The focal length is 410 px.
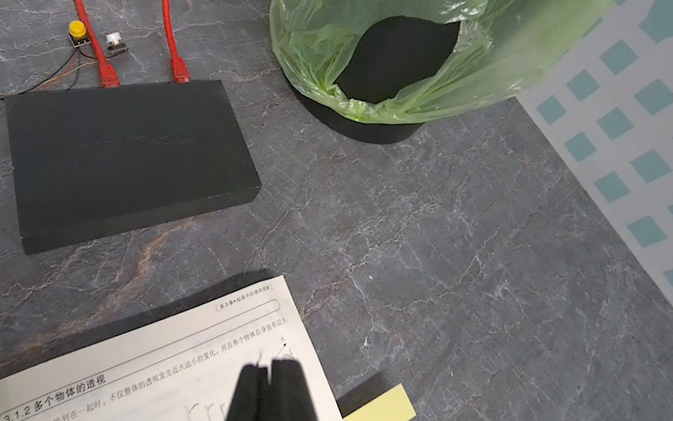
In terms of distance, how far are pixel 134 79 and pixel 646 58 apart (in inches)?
22.98

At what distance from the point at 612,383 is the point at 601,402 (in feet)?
0.08

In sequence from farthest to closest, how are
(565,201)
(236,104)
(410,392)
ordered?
(565,201) > (236,104) > (410,392)

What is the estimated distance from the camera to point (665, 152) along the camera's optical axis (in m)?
0.55

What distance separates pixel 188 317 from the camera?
253mm

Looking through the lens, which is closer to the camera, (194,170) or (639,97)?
(194,170)

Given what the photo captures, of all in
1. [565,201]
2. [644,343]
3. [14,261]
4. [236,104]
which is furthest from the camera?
[565,201]

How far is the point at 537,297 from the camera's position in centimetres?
42.4

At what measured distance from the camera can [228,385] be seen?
9.83 inches

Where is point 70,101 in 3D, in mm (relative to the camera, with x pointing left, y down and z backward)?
(186, -71, -258)

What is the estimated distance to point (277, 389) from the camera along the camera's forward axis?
3.52 inches

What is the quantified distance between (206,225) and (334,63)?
15.1 cm

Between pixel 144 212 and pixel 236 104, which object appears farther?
pixel 236 104

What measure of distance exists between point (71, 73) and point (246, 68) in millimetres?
158

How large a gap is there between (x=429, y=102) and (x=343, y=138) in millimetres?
93

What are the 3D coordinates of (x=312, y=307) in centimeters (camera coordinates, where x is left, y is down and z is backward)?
(2.0, 6.4, -31.2)

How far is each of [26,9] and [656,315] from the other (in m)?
0.66

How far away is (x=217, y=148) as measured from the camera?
0.984 feet

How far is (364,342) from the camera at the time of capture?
0.32m

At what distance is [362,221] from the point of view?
0.37m

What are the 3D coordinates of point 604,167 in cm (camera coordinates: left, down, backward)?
(-33.8, -5.8, -60.3)

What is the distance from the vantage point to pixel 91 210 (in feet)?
0.77
